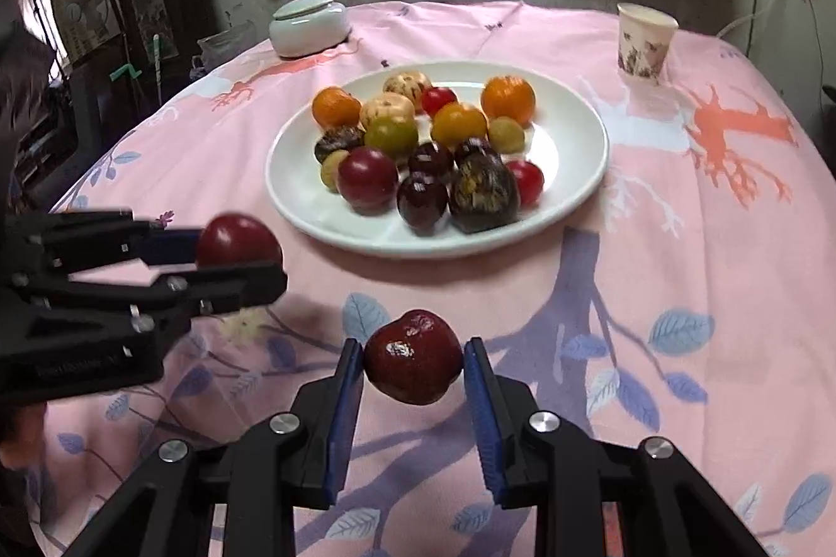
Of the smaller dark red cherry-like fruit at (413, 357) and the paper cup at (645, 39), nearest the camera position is the smaller dark red cherry-like fruit.
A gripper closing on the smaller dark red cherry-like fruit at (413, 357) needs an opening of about 0.03 m.
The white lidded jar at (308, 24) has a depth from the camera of 0.51 m.
